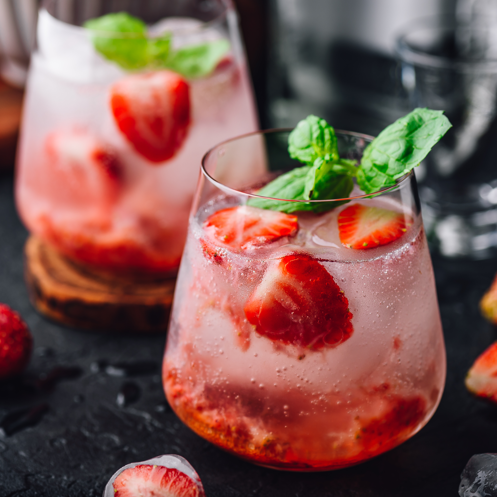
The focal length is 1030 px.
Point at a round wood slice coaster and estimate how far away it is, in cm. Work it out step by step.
Location: (93, 294)
Edge pixels: (24, 272), (167, 317)
Span in pixels = √((167 - 24)² + (317 - 272)²) = 150 px
Actual span ≈ 6.6 cm
Depth = focal length · actual span / span in pixels = 1030 · 6.6 / 150 = 45.3 cm
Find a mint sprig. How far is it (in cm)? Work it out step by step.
Location: (343, 171)
Edge pixels: (247, 202), (450, 125)
Span in pixels = √((450 - 247)² + (202 - 125)²) = 217 px
Actual span ≈ 7.2 cm
Depth = focal length · actual span / span in pixels = 1030 · 7.2 / 217 = 34.2 cm
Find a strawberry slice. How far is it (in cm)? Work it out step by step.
Location: (299, 305)
Edge pixels: (259, 284), (352, 332)
Span in pixels = √((352 - 259)² + (332 - 284)²) = 105 px
Actual span ≈ 3.3 cm
Depth = focal length · actual span / span in pixels = 1030 · 3.3 / 105 = 32.4 cm
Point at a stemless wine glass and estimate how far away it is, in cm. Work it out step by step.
Location: (302, 319)
Edge pixels: (247, 135), (344, 466)
Span in pixels = √((344 - 247)² + (466 - 135)²) = 345 px
Actual span ≈ 11.2 cm
Depth = focal length · actual span / span in pixels = 1030 · 11.2 / 345 = 33.4 cm
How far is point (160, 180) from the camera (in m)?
0.430
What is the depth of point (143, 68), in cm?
43.0
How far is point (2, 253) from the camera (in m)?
0.523
